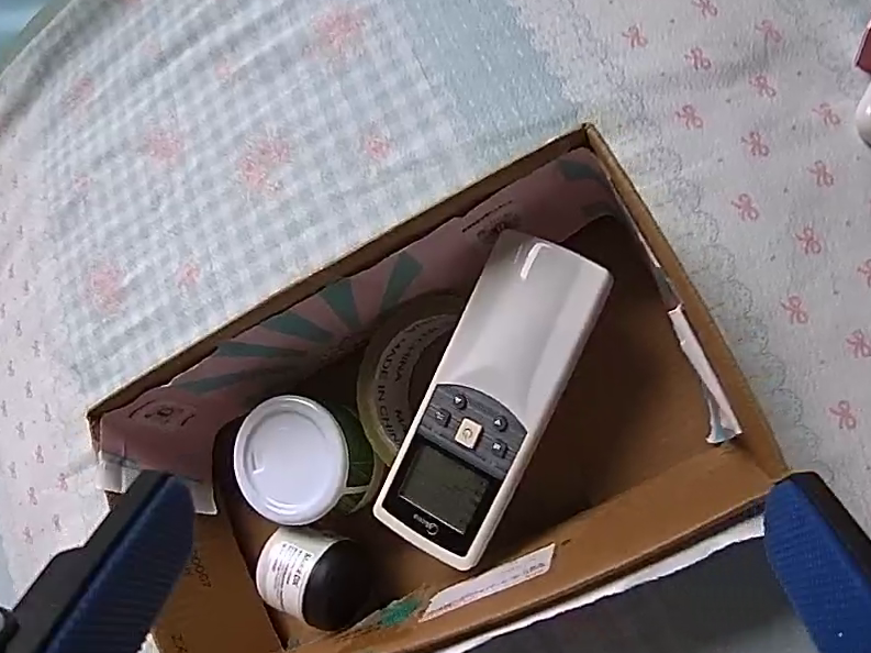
A person faces the camera. To push the white remote toward the white-lidded jar at pixel (290, 460), which way should they slide it, their left or right? -> Right
Which direction, right or left, would you tug the white-lidded jar at pixel (290, 460) to get it nearer the middle of the image? -> Right
Seen from the camera, is the motion left or right when the hand shifts sideways from where the small black-and-white jar at pixel (309, 577) is to where the white remote is? -> Right
